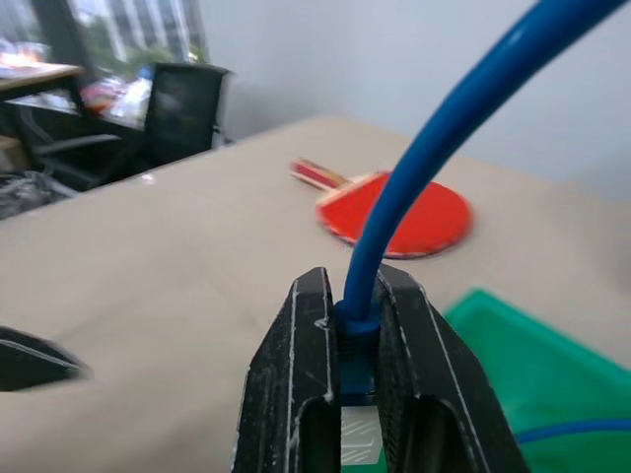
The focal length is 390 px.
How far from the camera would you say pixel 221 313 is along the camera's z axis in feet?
1.070

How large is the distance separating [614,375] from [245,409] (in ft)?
0.638

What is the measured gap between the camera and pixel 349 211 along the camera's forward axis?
0.425 metres

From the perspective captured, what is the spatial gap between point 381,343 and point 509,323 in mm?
166

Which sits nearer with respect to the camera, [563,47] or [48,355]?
[563,47]

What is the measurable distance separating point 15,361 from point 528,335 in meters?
0.242

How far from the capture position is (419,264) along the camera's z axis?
361mm

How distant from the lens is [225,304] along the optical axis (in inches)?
13.20

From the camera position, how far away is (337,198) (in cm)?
44.5

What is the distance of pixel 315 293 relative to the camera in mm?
80

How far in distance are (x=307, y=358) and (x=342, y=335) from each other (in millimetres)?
16

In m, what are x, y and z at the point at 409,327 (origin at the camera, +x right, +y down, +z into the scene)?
(0.017, 0.016, 0.068)

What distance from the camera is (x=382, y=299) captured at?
0.260ft

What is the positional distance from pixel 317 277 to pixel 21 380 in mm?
149

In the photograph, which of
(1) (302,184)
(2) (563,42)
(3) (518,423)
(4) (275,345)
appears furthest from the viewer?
(1) (302,184)

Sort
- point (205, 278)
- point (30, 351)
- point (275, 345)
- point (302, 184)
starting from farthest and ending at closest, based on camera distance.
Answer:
point (302, 184)
point (205, 278)
point (30, 351)
point (275, 345)

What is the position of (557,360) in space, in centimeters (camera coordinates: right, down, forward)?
(12.7, 6.3, 19.8)

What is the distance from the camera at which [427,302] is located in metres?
0.076

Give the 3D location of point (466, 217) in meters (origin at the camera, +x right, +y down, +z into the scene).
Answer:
(0.164, -0.021, 0.408)

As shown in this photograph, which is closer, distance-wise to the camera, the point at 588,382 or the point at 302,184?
the point at 588,382

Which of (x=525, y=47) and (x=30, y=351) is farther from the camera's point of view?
(x=30, y=351)

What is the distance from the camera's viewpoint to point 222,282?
36.1 centimetres

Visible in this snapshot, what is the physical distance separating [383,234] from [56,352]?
0.513ft
